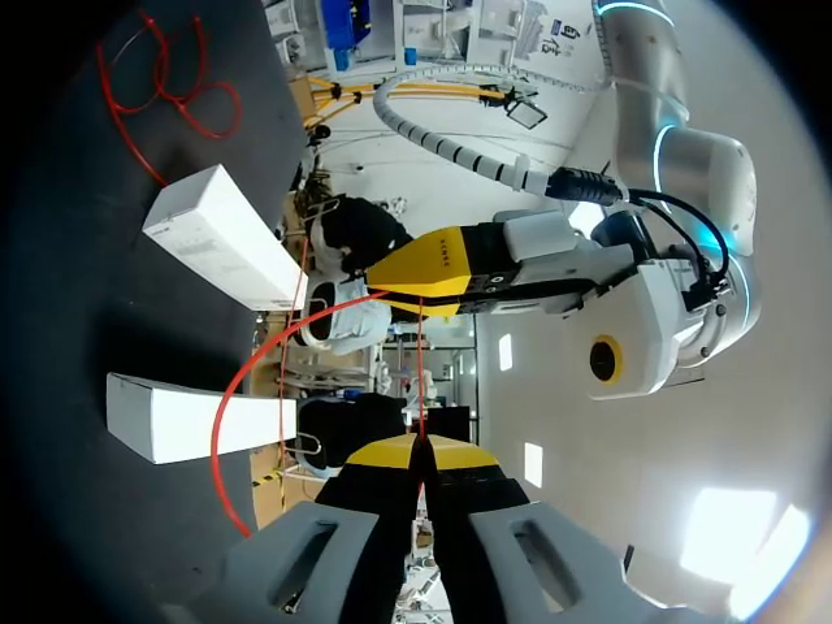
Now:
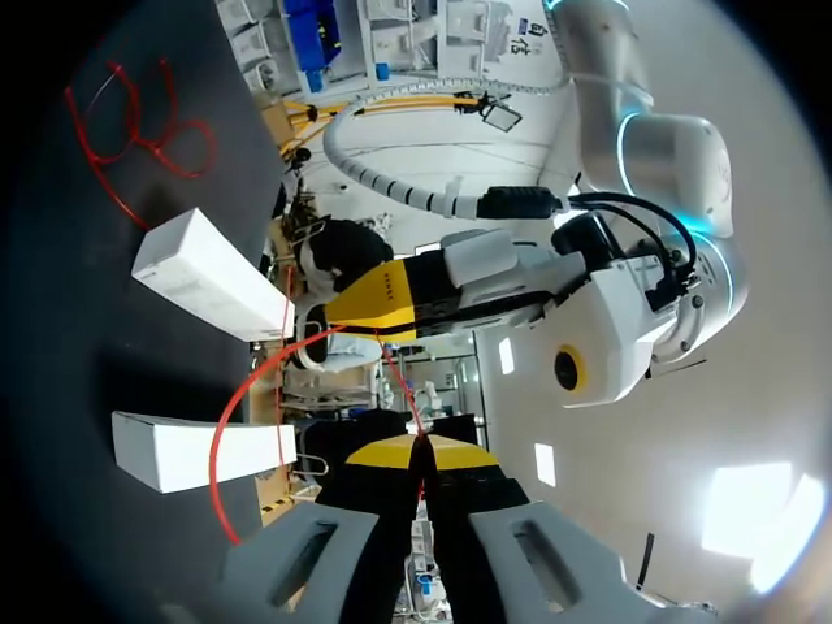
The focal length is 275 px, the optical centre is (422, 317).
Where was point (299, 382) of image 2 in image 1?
[298, 359]
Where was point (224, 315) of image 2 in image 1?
[235, 280]
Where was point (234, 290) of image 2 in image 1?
[250, 254]
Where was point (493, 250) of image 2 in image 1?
[552, 229]
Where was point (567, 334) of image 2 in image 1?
[606, 325]
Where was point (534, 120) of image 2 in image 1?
[558, 120]
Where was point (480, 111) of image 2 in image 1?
[505, 105]
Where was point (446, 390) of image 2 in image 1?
[442, 380]
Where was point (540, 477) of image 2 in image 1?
[526, 477]
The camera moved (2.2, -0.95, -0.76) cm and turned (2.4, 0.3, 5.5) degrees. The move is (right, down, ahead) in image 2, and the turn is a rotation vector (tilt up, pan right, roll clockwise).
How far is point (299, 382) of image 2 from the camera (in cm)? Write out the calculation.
Same point in image 1: (298, 359)
Lens distortion: too large to triangulate
Depth ≈ 205.9 cm
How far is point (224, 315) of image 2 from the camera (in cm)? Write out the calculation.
Same point in image 1: (235, 280)
Lens distortion: too large to triangulate
Depth ≈ 31.9 cm
